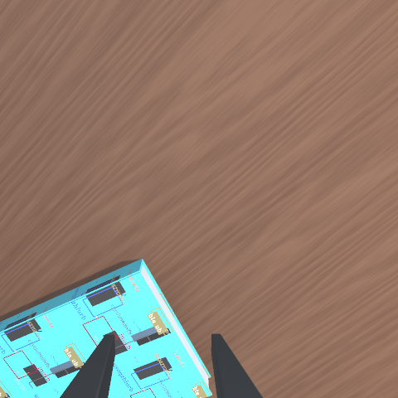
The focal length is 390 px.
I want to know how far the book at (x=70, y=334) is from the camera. 28.6 centimetres
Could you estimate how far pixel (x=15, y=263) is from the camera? 28.8 centimetres
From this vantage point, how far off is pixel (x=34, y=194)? 27.1 centimetres
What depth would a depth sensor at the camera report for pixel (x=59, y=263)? 28.9 centimetres
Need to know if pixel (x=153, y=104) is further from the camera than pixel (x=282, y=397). nope
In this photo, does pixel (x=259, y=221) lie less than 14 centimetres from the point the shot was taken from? nope
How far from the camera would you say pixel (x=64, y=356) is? 29.2 centimetres
